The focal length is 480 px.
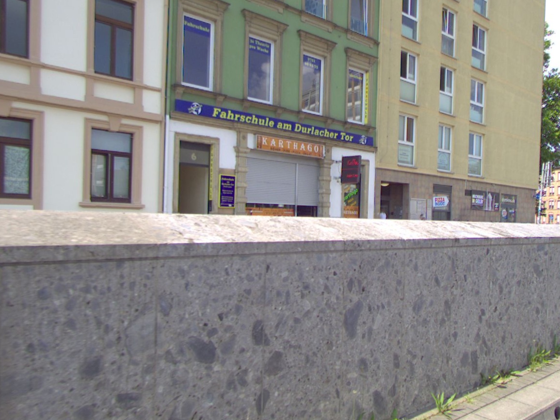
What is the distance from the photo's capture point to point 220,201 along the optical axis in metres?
15.3

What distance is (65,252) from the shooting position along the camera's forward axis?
1968 millimetres

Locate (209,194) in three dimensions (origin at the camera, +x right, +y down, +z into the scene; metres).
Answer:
(-2.20, -0.45, 15.31)

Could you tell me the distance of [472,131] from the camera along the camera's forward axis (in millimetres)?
24425

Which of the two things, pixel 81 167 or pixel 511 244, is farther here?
pixel 81 167

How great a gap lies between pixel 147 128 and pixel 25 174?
10.9 ft

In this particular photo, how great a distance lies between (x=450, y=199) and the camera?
2329 centimetres

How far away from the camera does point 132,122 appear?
13.6 metres

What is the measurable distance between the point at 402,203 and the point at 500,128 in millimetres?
8676

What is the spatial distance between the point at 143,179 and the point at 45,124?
275 centimetres

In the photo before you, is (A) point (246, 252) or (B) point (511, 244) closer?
(A) point (246, 252)

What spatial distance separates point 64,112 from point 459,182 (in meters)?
18.2

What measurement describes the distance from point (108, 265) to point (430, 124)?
21.7 meters

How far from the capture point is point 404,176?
824 inches

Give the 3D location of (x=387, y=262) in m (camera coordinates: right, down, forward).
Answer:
(0.72, 0.34, 3.16)

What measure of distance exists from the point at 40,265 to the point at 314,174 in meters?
16.5

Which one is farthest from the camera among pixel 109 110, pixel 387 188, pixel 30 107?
pixel 387 188

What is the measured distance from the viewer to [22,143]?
12.2 meters

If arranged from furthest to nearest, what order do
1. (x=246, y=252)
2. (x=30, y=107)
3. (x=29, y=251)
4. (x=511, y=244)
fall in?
(x=30, y=107) > (x=511, y=244) > (x=246, y=252) > (x=29, y=251)

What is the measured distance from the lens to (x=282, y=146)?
54.5 ft

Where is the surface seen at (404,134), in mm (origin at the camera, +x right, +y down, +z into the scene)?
(5503, -3215, 20982)

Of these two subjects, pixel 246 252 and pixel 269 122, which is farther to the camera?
pixel 269 122

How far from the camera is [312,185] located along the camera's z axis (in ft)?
59.2
